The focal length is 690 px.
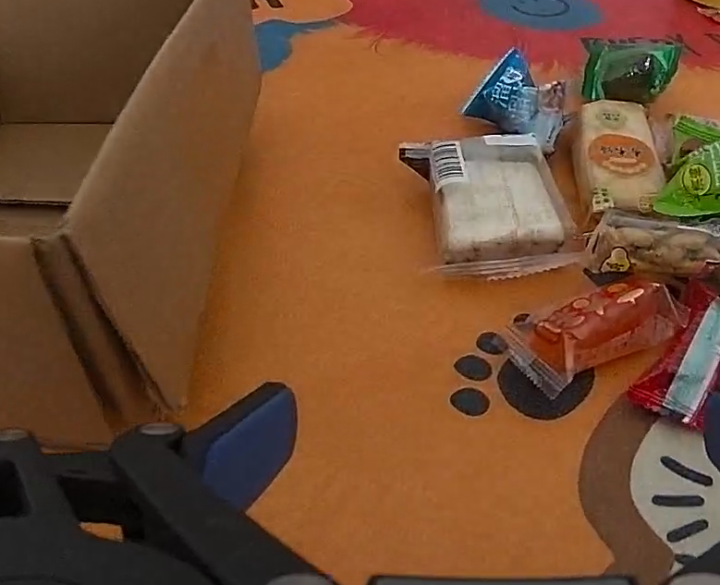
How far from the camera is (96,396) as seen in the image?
6.88 inches

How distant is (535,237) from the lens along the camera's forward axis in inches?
9.94

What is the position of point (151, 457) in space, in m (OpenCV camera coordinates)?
(-0.030, 0.023, 0.092)

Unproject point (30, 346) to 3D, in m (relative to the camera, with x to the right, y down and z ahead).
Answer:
(-0.085, 0.015, 0.160)

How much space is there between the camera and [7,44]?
1.009 feet

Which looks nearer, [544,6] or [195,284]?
[195,284]

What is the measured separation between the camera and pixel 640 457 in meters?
0.208

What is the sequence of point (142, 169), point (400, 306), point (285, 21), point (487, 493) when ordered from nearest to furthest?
point (142, 169), point (487, 493), point (400, 306), point (285, 21)

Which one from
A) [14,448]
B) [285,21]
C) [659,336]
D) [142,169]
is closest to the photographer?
[14,448]

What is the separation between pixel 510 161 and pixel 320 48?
19.1cm

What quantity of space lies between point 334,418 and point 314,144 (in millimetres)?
159

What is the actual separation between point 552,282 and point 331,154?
4.99 inches

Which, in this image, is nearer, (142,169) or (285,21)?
(142,169)

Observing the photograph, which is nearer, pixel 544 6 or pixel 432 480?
pixel 432 480

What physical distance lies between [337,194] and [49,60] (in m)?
0.169

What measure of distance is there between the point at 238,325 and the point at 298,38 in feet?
0.795

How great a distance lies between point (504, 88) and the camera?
32.2cm

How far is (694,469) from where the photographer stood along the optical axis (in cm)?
20.3

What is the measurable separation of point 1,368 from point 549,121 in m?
0.260

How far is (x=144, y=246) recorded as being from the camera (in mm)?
182

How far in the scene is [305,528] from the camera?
0.198 m

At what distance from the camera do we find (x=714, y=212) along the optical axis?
24.5cm

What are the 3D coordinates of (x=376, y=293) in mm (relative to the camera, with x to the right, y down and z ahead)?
(6, 0, 265)
